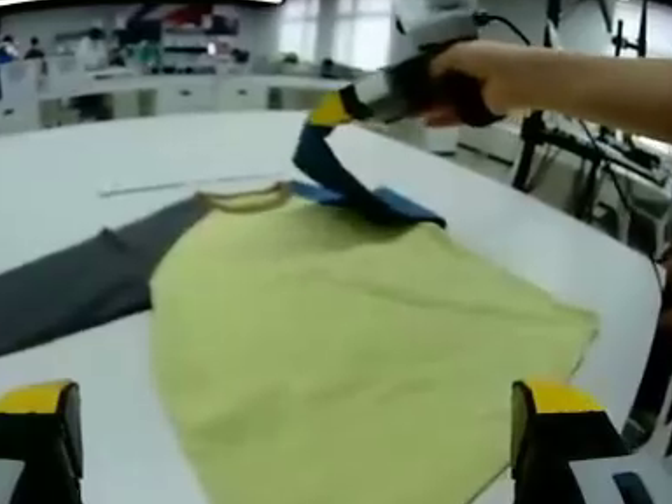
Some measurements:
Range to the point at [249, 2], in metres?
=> approximately 5.014 metres
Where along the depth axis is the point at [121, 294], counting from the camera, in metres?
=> approximately 0.258 metres
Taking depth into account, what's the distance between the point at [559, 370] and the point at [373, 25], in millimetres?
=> approximately 5511 millimetres
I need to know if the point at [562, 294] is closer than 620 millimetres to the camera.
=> yes
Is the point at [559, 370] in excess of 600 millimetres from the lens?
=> no
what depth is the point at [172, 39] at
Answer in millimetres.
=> approximately 4682 millimetres
